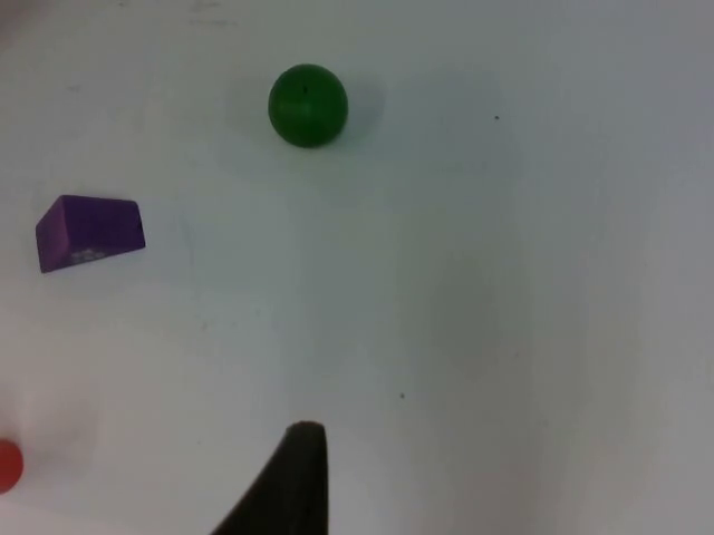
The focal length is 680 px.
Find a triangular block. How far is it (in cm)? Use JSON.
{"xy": [90, 231], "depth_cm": 36.1}
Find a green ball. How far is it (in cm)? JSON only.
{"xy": [307, 106], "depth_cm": 35.9}
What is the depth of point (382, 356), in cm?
35.9
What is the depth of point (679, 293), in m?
0.36
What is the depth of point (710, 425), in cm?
34.3
